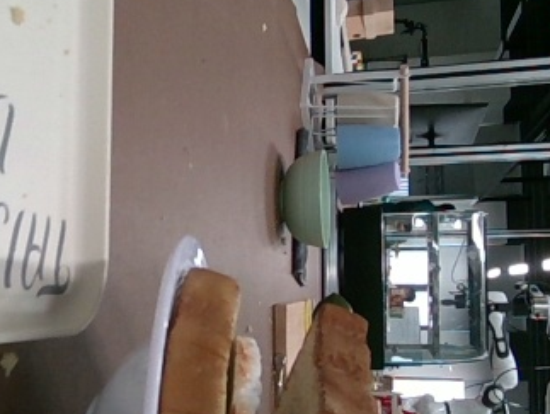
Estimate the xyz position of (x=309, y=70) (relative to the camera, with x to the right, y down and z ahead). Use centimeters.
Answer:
(5.4, -23.2, 117.0)

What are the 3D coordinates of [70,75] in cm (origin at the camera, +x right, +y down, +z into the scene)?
(-8.8, -5.6, 27.8)

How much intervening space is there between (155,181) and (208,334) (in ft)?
0.691

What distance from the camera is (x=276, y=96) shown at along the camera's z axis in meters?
0.883

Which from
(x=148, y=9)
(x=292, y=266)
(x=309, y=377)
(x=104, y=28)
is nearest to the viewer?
(x=309, y=377)

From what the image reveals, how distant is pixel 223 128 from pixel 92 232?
0.308 meters

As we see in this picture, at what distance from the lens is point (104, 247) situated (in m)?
0.281

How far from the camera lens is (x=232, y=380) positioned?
19.5 cm

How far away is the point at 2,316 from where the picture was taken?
0.713 ft

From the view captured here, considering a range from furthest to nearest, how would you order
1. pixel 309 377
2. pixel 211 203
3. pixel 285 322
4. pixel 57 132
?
1. pixel 285 322
2. pixel 211 203
3. pixel 57 132
4. pixel 309 377

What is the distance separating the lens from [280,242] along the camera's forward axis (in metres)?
0.872

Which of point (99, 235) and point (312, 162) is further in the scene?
point (312, 162)

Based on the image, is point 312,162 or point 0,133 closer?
point 0,133

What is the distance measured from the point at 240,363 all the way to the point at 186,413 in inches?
1.20

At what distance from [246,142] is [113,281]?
1.203 feet

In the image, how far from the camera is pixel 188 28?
18.68 inches

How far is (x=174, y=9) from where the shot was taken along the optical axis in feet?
1.452

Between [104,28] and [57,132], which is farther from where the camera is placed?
[104,28]

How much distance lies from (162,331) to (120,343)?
150mm

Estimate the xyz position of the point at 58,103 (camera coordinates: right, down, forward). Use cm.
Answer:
(-8.9, -4.3, 26.6)

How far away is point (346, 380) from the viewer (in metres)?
0.215

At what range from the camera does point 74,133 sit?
0.911 feet
